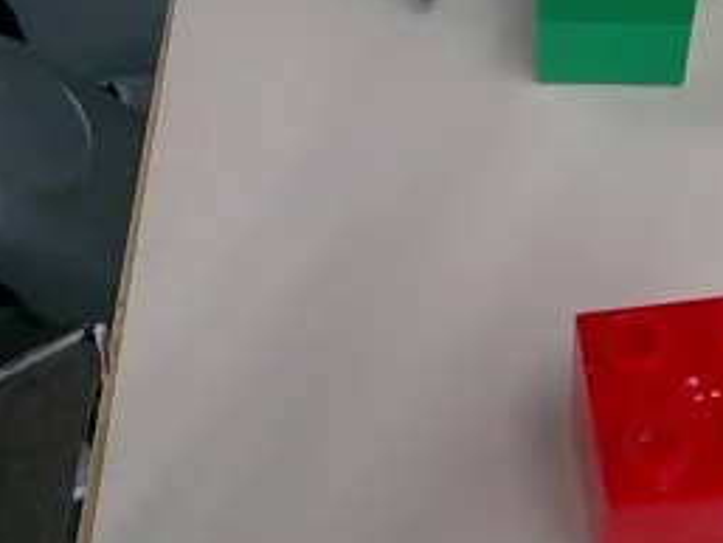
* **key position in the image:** Not in view.
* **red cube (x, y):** [699, 431]
